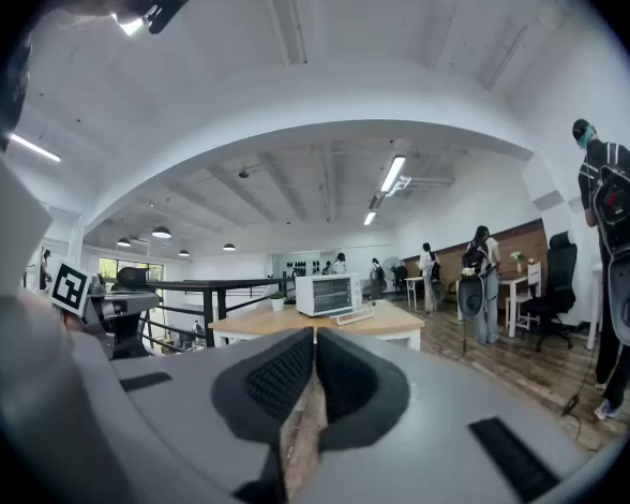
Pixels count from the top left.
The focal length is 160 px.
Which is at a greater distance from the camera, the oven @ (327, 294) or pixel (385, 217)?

pixel (385, 217)

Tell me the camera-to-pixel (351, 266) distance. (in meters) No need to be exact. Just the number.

5.3

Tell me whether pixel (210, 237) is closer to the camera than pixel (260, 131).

no

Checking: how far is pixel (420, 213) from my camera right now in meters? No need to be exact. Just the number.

4.5

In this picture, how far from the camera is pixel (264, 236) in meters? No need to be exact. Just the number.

5.8

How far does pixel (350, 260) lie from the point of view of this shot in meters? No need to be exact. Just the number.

5.4

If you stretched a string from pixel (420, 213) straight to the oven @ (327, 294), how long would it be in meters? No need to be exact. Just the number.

5.0

